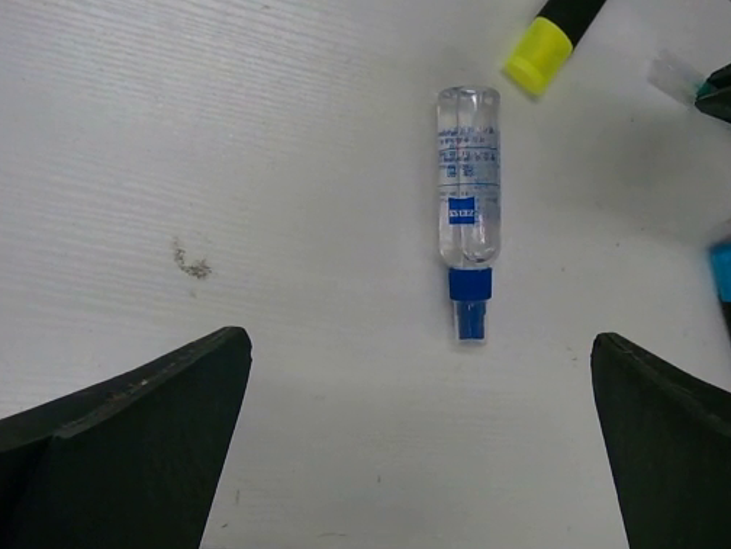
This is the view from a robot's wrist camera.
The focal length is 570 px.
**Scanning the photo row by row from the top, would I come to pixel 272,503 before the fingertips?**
no

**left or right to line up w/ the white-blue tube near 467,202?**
right

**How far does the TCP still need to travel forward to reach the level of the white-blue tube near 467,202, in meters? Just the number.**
0.12

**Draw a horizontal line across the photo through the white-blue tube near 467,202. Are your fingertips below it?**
yes

